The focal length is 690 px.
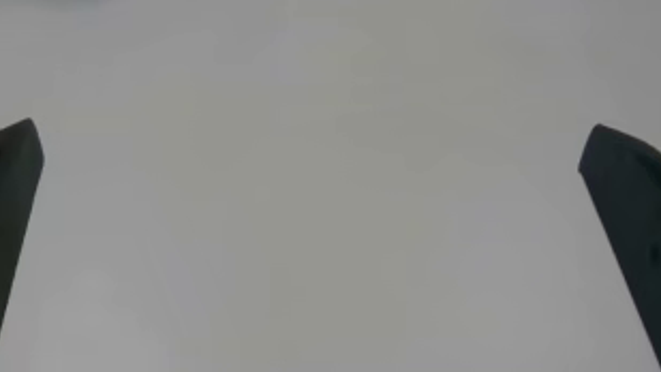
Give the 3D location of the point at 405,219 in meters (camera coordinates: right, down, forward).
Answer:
(0.032, 0.014, 0.308)

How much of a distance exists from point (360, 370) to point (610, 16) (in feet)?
0.962

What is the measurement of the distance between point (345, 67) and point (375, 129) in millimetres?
57

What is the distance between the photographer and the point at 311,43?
40.9 centimetres

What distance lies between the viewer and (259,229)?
0.988 ft

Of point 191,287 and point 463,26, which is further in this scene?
point 463,26

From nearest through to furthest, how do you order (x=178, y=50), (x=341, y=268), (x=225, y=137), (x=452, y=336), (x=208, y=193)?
(x=452, y=336) → (x=341, y=268) → (x=208, y=193) → (x=225, y=137) → (x=178, y=50)

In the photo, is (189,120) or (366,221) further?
(189,120)

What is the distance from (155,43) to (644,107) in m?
0.272

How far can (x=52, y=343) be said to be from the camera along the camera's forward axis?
0.257m

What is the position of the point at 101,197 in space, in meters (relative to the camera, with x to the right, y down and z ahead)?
(-0.107, 0.005, 0.313)

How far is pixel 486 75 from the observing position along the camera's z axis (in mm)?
387

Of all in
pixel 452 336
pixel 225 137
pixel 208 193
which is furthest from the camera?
pixel 225 137

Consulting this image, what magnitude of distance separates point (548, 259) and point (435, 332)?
2.44 inches

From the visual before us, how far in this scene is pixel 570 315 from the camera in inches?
10.79

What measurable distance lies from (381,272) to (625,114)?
0.166 m

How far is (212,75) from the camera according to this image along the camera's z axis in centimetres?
38.4

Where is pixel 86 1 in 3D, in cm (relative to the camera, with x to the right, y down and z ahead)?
(-16.3, -12.4, 44.5)

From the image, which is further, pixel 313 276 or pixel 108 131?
pixel 108 131

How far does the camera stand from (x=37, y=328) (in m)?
0.261

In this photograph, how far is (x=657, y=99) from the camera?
37.4 cm

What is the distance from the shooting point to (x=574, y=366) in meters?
0.257

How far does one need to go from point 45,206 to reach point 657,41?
13.65 inches
